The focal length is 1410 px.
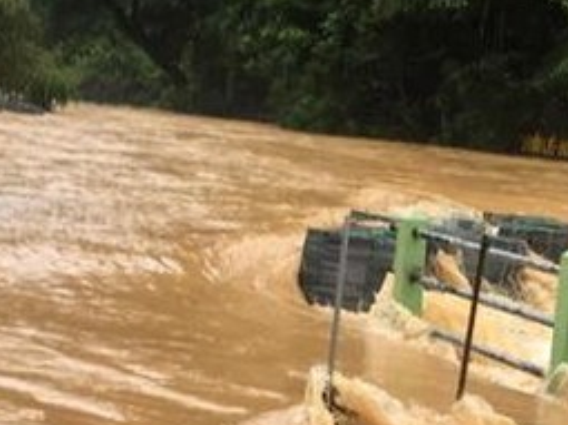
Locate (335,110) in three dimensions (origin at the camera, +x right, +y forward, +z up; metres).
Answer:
(1.45, 39.80, 2.88)

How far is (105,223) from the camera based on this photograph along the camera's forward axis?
14.4m

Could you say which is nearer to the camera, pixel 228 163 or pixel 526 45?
pixel 228 163

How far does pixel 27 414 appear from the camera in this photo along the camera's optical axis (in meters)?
6.71

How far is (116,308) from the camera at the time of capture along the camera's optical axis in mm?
9986

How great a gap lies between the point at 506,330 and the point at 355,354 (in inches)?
66.5

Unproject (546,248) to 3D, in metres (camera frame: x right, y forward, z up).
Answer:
(2.23, 11.85, -0.30)

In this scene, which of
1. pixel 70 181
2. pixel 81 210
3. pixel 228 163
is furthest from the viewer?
pixel 228 163

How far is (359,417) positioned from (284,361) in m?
1.99

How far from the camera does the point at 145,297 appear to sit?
34.6ft

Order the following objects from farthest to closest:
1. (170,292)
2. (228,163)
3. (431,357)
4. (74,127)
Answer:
1. (74,127)
2. (228,163)
3. (170,292)
4. (431,357)

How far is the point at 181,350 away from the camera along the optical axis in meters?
8.68

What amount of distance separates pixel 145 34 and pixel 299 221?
4032 cm

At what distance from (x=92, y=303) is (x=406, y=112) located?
28812 millimetres

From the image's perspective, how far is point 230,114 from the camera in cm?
5095

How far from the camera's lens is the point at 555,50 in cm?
3368

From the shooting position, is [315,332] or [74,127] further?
[74,127]

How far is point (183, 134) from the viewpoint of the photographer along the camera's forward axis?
3305cm

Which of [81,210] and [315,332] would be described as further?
[81,210]

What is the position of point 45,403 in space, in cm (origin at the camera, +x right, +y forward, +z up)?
(-118, 698, -95)

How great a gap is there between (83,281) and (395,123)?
28093 millimetres

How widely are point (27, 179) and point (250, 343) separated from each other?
992cm

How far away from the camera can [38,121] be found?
32.0 m
